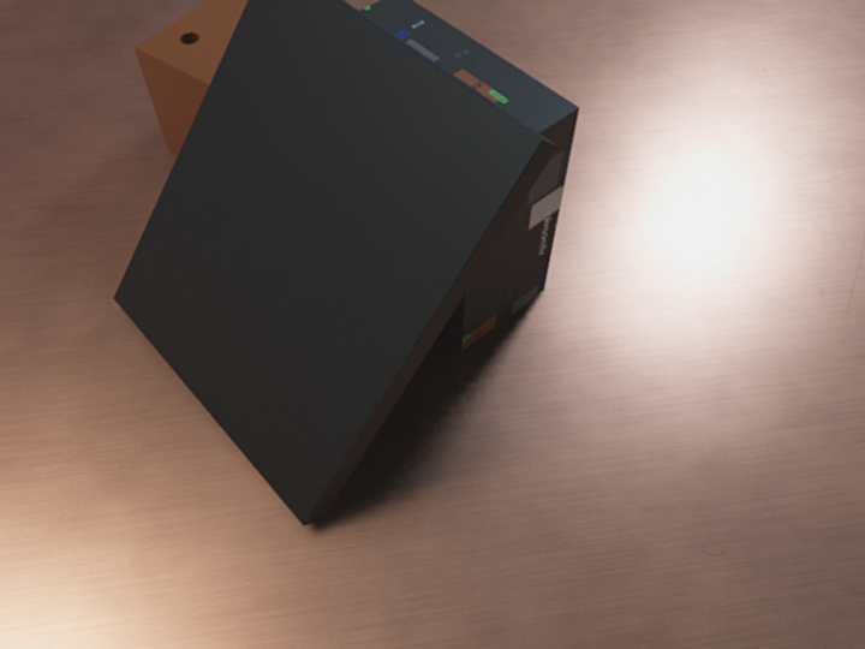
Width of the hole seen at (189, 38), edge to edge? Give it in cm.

Approximately 1.0 cm.

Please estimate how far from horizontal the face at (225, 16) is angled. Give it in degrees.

Approximately 0 degrees.

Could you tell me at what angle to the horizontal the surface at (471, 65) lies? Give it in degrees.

Approximately 0 degrees.

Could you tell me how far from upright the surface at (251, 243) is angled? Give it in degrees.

Approximately 42 degrees.

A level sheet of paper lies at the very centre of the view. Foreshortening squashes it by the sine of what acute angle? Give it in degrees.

Approximately 53 degrees.

